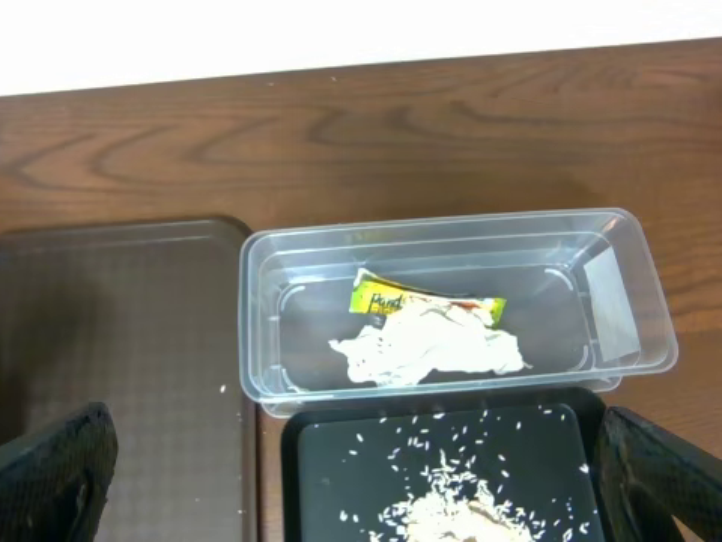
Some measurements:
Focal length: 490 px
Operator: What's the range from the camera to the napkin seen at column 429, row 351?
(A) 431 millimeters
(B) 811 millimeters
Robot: A
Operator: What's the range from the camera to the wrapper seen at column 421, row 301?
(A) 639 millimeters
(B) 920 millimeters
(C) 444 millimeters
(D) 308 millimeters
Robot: C
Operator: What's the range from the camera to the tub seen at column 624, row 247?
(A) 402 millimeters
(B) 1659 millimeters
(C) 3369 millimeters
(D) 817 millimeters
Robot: A
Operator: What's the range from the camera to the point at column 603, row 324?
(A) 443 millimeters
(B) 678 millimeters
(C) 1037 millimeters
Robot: A
